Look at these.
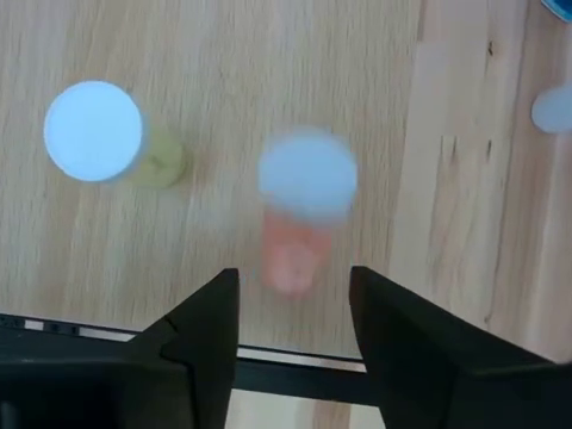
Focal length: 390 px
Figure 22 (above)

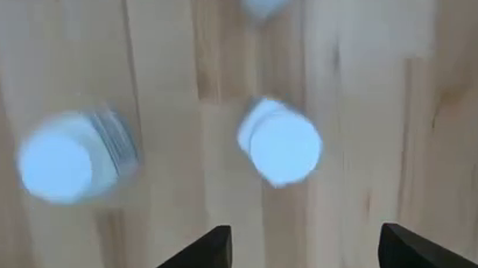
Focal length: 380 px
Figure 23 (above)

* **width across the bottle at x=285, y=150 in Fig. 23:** 51 mm
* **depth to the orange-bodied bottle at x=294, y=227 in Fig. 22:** 159 mm
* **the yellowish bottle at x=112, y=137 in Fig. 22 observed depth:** 100 mm
